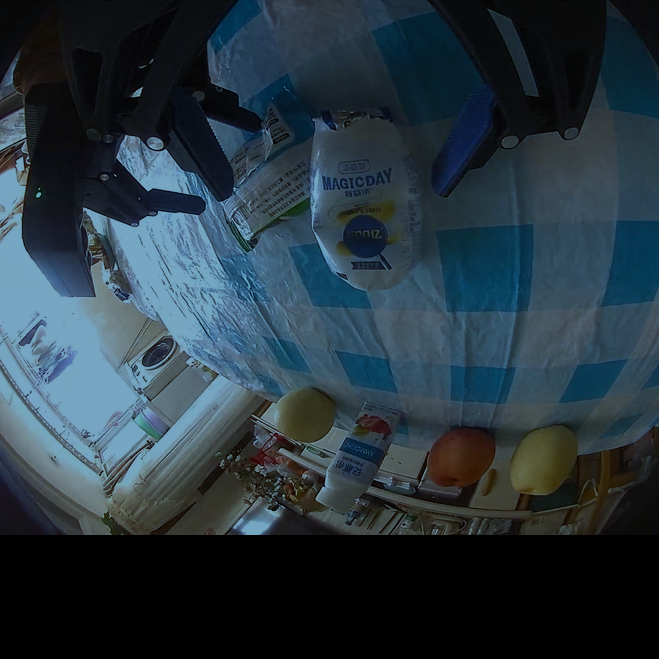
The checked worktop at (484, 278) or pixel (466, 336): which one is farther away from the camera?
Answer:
Pixel (466, 336)
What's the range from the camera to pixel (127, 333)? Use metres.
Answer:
About 2.24 m
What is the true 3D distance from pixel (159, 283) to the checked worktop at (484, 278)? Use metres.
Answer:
About 0.58 m
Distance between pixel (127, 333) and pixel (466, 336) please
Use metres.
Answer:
About 3.43 m
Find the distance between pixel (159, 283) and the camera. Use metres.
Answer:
About 0.46 m
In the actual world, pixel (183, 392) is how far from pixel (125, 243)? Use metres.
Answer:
About 1.97 m
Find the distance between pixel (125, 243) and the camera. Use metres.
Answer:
About 0.51 m
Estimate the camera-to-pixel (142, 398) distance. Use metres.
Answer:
About 1.54 m
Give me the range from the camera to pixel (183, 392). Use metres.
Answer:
About 1.82 m
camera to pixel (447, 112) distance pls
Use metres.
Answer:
About 0.09 m
